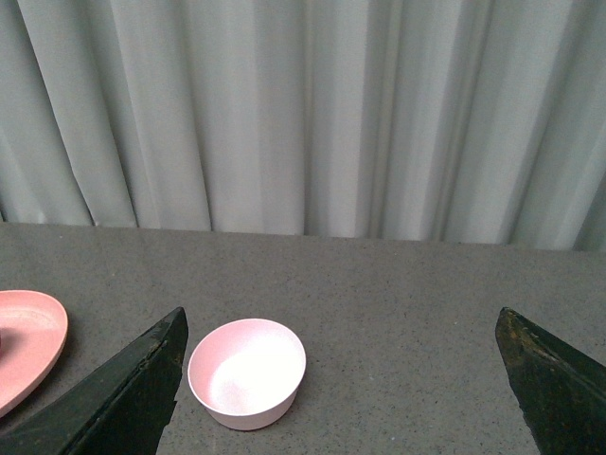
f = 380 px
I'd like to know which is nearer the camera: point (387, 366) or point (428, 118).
Point (387, 366)
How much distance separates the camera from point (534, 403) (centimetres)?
8.5 centimetres
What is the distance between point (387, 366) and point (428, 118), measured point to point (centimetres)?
37.9 centimetres
